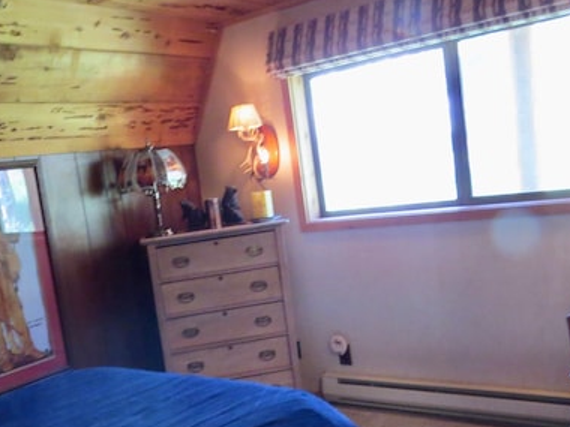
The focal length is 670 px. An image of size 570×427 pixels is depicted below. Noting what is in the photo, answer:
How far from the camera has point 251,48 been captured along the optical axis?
379 cm

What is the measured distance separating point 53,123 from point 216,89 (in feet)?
3.52

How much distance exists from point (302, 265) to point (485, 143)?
3.89ft

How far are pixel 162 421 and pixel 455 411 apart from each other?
76.8 inches

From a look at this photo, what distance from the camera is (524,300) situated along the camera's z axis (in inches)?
122

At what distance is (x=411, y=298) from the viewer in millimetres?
3433

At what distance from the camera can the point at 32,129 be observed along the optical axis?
313 cm

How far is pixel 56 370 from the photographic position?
10.4 feet

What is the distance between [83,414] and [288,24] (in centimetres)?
241

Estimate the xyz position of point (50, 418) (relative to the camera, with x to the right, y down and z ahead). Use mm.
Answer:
(-698, 610, 1931)

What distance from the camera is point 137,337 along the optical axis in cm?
362

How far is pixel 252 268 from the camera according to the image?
3.39 meters

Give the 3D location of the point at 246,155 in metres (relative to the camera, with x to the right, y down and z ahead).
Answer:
(-0.22, -0.33, 3.89)

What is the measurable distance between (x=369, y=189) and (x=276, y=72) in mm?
792

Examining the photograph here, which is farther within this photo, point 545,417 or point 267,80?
point 267,80

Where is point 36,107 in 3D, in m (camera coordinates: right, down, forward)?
(-1.13, -0.48, 3.08)

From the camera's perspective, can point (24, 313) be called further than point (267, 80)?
No

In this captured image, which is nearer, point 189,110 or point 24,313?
point 24,313

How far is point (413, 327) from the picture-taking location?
345 centimetres

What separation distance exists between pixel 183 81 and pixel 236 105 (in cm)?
32

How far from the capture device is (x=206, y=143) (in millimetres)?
4079
